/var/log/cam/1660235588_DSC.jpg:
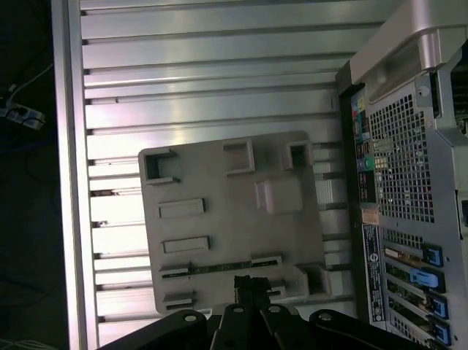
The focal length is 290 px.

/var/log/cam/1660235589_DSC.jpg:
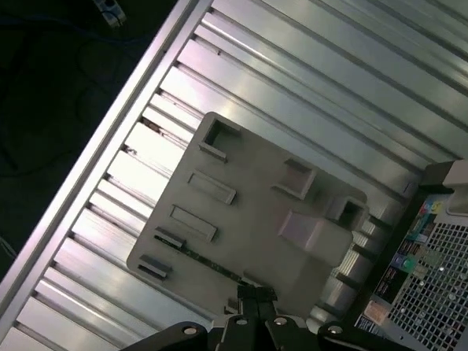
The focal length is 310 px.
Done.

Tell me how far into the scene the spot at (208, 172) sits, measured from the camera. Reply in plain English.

It's 362 millimeters away.

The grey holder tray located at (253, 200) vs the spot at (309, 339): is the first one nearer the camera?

No

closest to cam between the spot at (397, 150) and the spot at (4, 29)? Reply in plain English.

The spot at (397, 150) is in front.

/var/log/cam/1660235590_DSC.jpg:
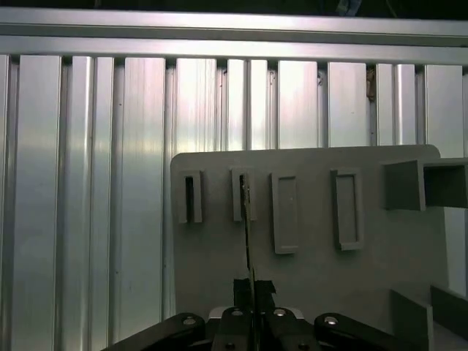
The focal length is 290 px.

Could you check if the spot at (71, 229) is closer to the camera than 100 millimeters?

No

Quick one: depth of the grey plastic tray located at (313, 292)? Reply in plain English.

It's 213 millimeters away.

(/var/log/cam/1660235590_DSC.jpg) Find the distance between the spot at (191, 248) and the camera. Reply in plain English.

212 millimeters from the camera.

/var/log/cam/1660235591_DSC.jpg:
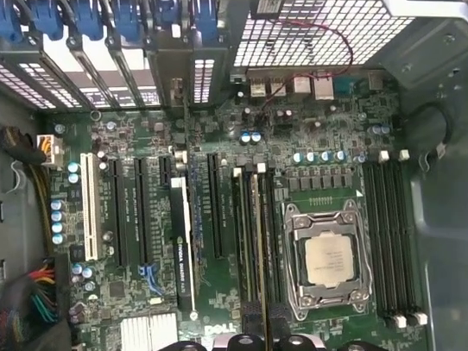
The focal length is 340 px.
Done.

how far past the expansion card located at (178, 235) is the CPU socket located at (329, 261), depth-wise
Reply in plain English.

Around 73 millimeters deeper.

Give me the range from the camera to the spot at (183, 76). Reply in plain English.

Close to 233 millimeters.

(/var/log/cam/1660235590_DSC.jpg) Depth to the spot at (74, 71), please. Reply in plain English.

Roughly 222 millimeters.

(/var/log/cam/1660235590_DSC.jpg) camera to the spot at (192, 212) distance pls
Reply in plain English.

It's about 198 millimeters away.

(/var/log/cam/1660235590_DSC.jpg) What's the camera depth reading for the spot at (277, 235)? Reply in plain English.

Around 204 millimeters.

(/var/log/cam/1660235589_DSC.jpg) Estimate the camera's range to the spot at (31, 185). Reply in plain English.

1155 millimeters, roughly.

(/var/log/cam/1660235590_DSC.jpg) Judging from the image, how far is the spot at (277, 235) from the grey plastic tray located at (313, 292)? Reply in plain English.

Estimated: 54 millimeters.

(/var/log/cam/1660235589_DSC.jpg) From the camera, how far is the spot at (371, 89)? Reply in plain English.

The camera is 381 millimeters from the spot at (371, 89).

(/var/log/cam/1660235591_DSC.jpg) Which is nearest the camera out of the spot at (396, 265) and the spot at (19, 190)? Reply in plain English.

The spot at (19, 190) is closer to the camera.

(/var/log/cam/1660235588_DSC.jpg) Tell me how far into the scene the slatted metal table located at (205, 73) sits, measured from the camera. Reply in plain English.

Roughly 376 millimeters from the viewpoint.

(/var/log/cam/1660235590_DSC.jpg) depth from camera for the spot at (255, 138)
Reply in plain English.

The spot at (255, 138) sits about 224 millimeters away.

